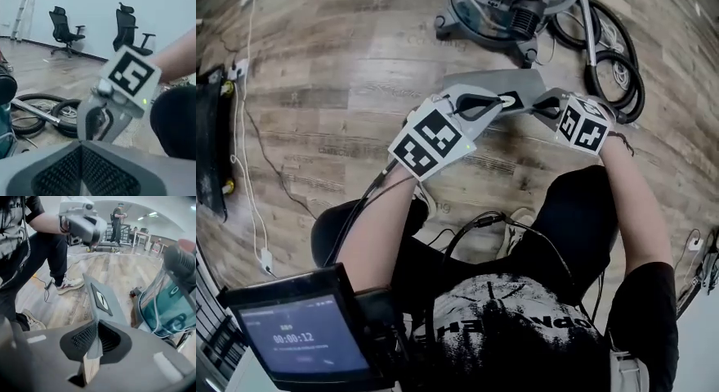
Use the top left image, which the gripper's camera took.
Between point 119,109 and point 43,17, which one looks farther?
point 43,17

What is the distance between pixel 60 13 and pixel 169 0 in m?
2.150

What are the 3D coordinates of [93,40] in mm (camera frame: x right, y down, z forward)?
(-70, -1156, 2543)

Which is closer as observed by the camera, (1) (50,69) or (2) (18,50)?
(1) (50,69)

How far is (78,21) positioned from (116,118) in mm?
2848

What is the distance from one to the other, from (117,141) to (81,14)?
8.834 feet

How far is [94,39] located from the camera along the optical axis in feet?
8.293

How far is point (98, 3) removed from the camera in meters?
2.236

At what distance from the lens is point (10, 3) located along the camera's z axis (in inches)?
116.25

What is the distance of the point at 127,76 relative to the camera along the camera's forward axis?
19.1cm

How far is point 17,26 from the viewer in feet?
9.636

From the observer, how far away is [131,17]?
1.979 meters

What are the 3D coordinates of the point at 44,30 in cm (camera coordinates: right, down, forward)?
(-133.8, -170.9, 290.9)

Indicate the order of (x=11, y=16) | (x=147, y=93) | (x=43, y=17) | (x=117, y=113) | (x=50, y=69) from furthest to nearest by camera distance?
(x=11, y=16), (x=43, y=17), (x=50, y=69), (x=117, y=113), (x=147, y=93)

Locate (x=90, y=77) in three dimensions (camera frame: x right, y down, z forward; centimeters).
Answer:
(-7.6, -22.7, 148.5)

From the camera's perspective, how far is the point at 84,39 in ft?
8.558

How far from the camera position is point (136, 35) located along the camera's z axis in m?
2.217

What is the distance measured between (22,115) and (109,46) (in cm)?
224.7

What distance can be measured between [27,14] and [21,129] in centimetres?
377.7

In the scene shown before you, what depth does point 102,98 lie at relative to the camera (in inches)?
9.42

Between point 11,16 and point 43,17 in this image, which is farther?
point 11,16

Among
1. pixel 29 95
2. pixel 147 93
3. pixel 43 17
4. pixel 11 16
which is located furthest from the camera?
pixel 11 16

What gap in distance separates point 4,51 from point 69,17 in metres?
1.602
